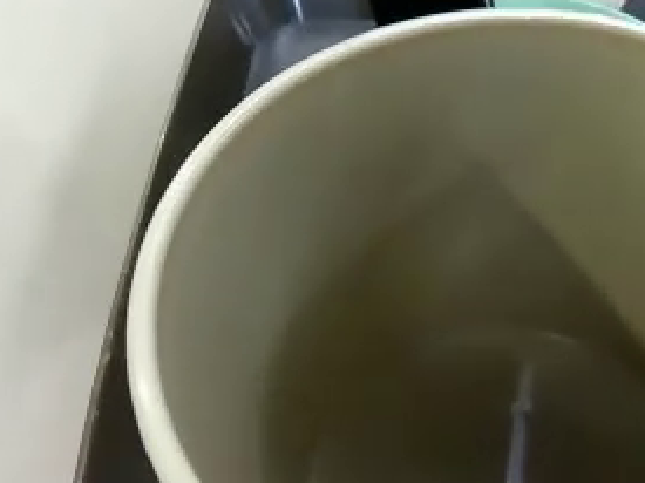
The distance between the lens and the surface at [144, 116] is 13.8 in.
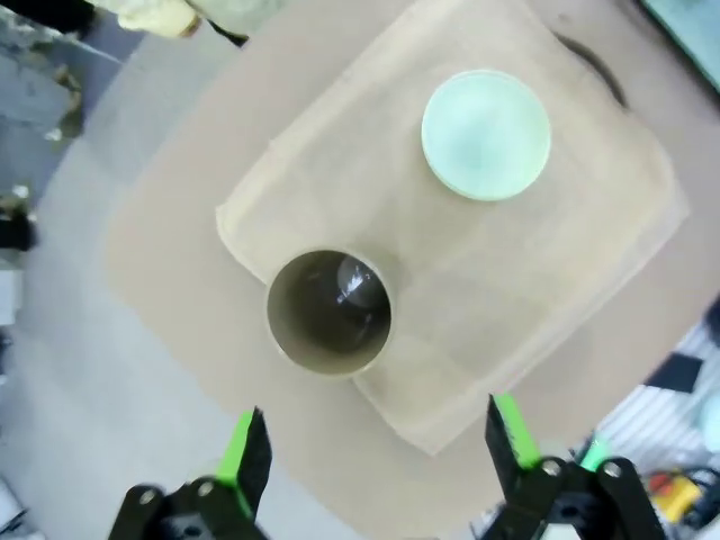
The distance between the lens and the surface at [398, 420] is 16.2 in.
